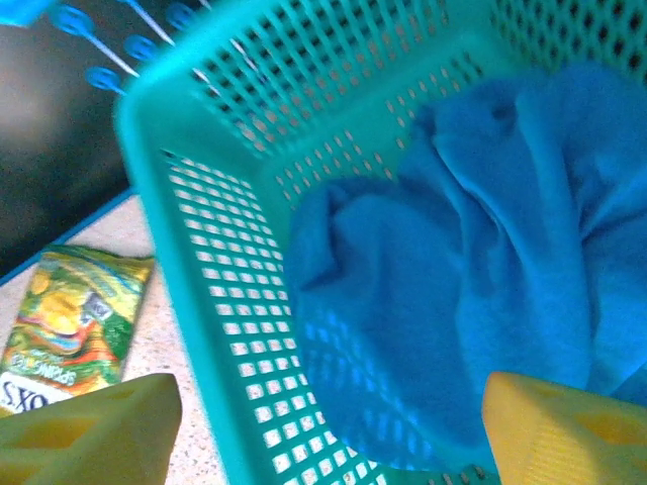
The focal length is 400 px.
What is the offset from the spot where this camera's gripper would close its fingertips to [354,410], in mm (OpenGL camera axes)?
(13, -47, -103)

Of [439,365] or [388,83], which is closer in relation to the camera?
[439,365]

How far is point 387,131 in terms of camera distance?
0.28m

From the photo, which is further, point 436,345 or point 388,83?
point 388,83

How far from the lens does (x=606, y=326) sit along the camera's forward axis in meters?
0.13

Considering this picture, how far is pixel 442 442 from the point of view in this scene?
0.525ft

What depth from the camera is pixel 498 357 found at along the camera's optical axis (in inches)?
5.81

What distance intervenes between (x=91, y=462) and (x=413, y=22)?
11.51 inches

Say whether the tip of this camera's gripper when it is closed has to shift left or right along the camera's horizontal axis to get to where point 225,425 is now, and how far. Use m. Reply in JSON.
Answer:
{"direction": "left", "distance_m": 0.041}

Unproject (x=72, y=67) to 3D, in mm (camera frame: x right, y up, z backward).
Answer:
(-172, 122, -266)

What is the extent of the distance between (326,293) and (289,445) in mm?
70

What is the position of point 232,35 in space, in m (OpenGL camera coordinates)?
(-0.054, 0.123, -0.229)

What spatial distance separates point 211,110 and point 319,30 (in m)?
0.09

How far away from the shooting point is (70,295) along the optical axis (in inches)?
12.52

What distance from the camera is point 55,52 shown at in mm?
254

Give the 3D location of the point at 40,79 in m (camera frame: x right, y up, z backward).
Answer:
(-0.192, 0.113, -0.265)

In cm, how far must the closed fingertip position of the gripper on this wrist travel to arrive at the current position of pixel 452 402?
9.0

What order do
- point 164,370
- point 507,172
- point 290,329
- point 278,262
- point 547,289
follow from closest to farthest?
point 547,289 < point 507,172 < point 290,329 < point 278,262 < point 164,370

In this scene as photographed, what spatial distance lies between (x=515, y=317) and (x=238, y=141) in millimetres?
215

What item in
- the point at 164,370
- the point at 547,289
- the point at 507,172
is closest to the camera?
the point at 547,289

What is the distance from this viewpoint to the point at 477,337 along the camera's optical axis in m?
0.15

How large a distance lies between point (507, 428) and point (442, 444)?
0.09 m

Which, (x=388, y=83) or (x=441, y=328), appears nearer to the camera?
(x=441, y=328)

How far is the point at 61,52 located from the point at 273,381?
0.824ft

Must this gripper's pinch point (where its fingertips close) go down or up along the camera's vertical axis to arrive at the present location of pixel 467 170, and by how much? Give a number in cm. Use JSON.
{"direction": "up", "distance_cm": 6.7}

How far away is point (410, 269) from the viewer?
18.7cm

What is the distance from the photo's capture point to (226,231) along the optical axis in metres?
0.24
